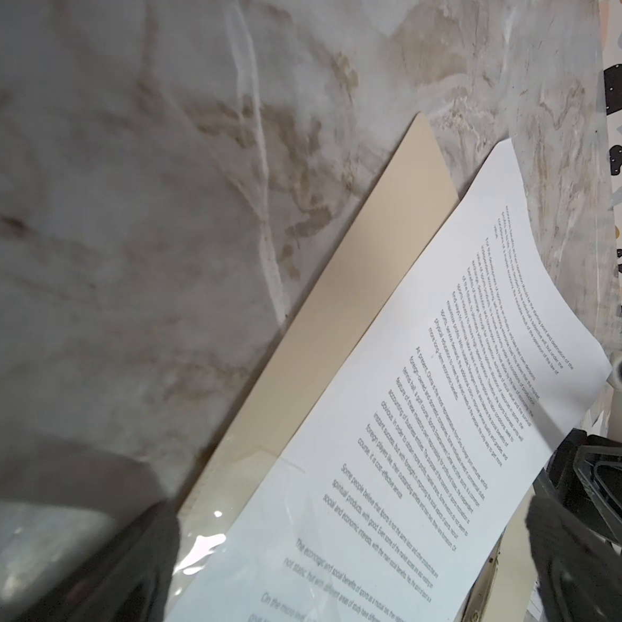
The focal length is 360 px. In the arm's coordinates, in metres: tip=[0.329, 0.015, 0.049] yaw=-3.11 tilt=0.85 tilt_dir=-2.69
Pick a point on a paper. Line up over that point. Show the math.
Paper: pixel (365, 530)
Going straight down, the gripper lands at: (265, 468)
Error right in the picture ≈ 0.053 m
Error up in the picture ≈ -0.052 m
Picture right, in the arm's axes = (cos(yaw), sin(yaw)) = (cos(-3.11), sin(-3.11)) = (-1.000, -0.032)
Picture up, in the arm's axes = (-sin(yaw), cos(yaw)) = (0.032, -1.000)
Move = error right · picture right + error up · picture up = 0.053 · (-1.000, -0.032) + (-0.052) · (0.032, -1.000) = (-0.055, 0.050) m
Goal = tip + move = (0.329, 0.015) + (-0.055, 0.050) = (0.274, 0.065) m
Distance to move = √((-0.055)² + 0.050²) = 0.074 m
Already lined up (within 0.02 m)? 0.074 ≥ 0.02, so no
